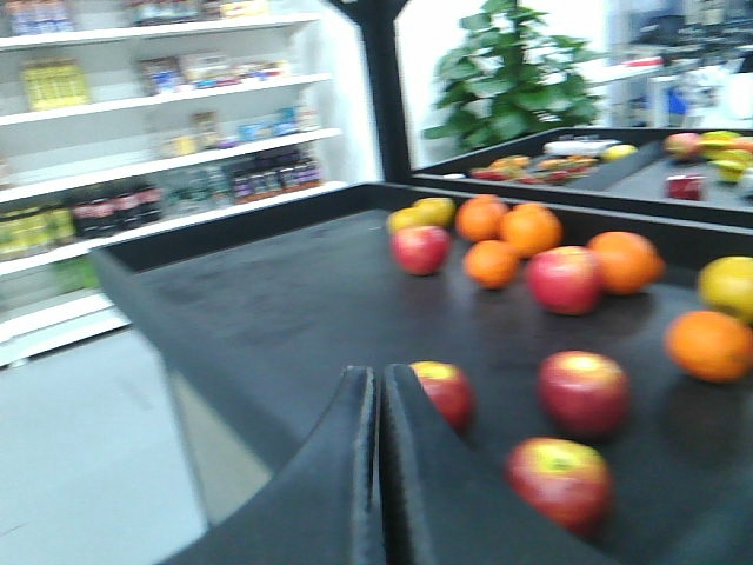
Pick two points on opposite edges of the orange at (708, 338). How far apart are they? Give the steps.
Physical size ~ 7.2 cm
Endpoints: (708, 311), (708, 380)
Size in pixels = 380 - 311 = 69 px
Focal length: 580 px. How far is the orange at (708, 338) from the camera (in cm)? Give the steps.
Distance = focal length * physical size / size in pixels = 580 * 7.2 / 69 = 60.5 cm
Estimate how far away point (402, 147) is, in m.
1.509
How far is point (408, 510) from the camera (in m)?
0.074
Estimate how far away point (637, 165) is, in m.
1.555
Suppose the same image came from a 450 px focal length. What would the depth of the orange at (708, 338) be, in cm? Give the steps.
Distance = focal length * physical size / size in pixels = 450 * 7.2 / 69 = 47.0 cm
